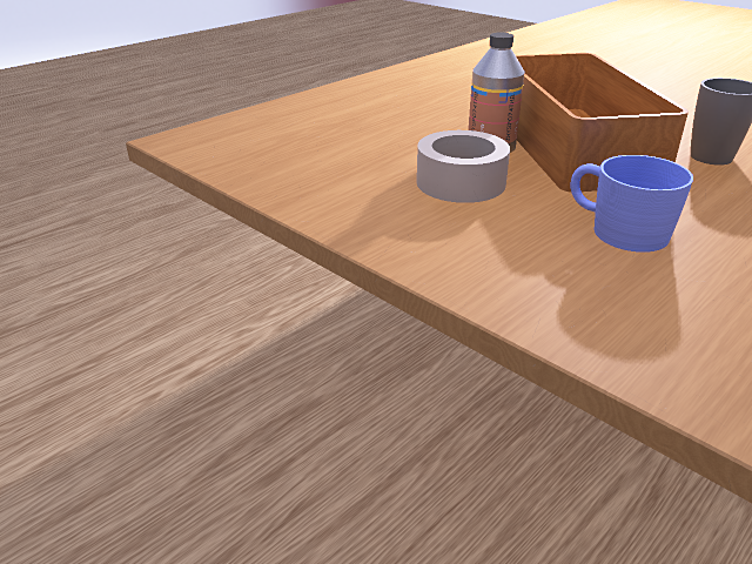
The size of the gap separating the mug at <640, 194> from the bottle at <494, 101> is 17.7 cm.
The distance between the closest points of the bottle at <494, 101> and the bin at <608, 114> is 0.8 cm.
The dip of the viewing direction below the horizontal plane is 33 degrees.
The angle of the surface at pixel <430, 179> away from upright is 0 degrees.
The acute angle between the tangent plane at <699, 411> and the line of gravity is 90 degrees.
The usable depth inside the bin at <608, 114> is 8.5 cm.
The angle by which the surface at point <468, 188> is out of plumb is 0 degrees.
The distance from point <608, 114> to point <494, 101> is 20.6 cm.
